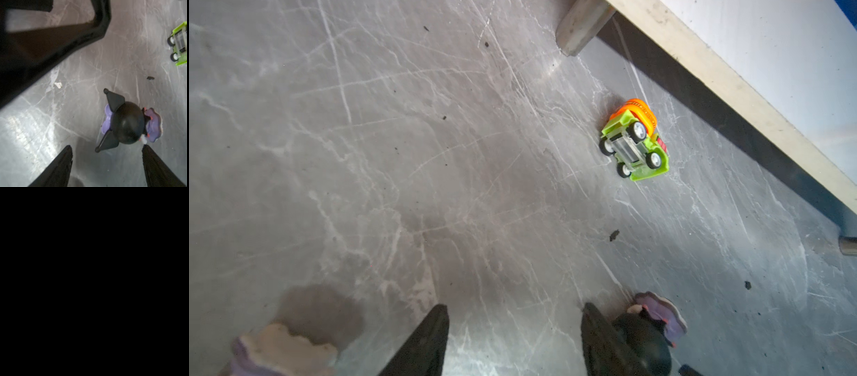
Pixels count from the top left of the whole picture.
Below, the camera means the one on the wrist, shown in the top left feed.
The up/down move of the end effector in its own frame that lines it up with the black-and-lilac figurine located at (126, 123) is two centimetres up.
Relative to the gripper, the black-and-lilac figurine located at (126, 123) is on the right.
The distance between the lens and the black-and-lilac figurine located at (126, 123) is nine centimetres.
